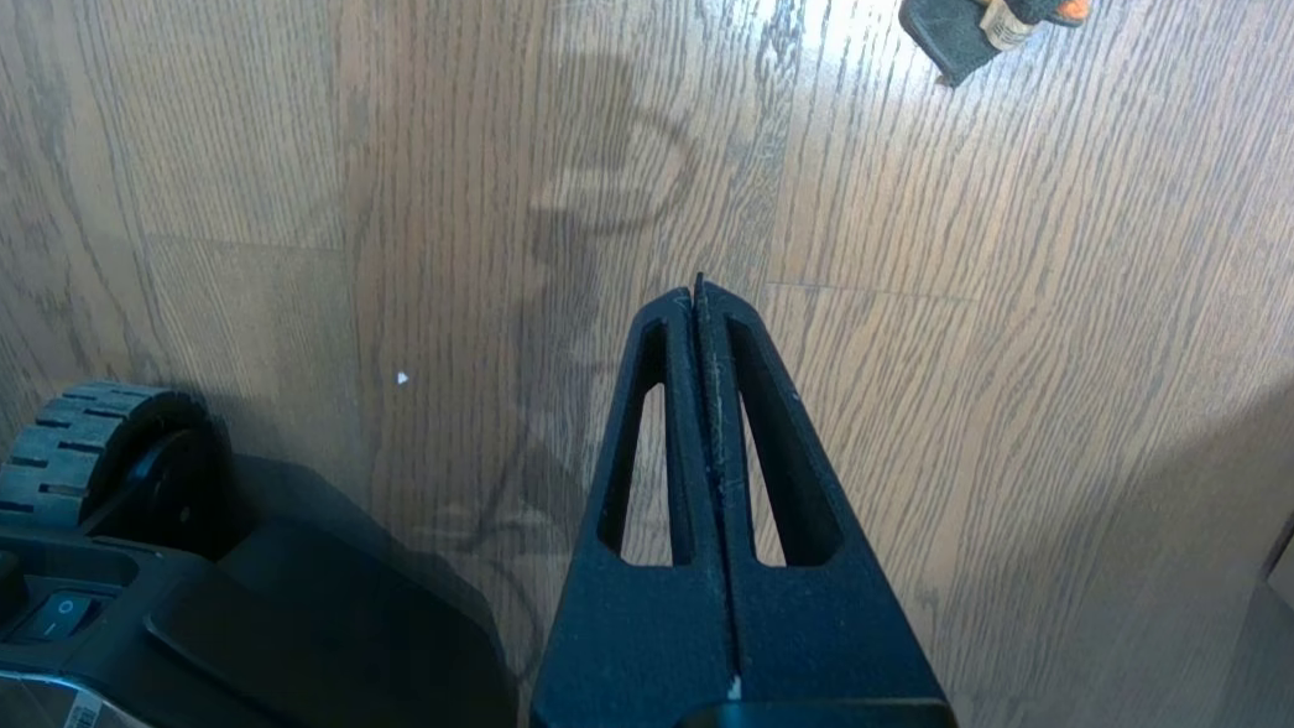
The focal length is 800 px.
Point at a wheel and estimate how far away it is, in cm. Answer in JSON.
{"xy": [102, 421], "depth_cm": 43.4}
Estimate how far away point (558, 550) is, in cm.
55.2
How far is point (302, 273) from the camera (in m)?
0.479
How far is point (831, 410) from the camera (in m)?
0.490
